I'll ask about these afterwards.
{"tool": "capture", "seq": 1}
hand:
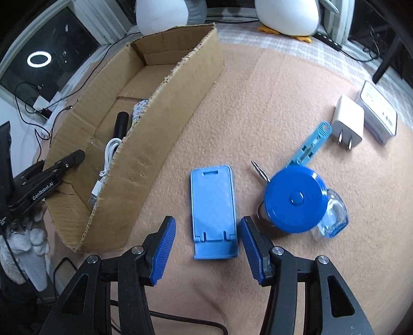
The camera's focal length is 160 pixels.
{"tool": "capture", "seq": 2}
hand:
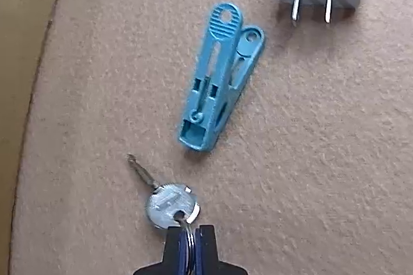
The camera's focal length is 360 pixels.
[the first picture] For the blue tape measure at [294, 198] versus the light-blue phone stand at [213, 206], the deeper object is the light-blue phone stand.
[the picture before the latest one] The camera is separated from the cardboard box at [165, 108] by 11.1cm.
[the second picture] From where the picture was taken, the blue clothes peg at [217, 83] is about 12.6cm away.
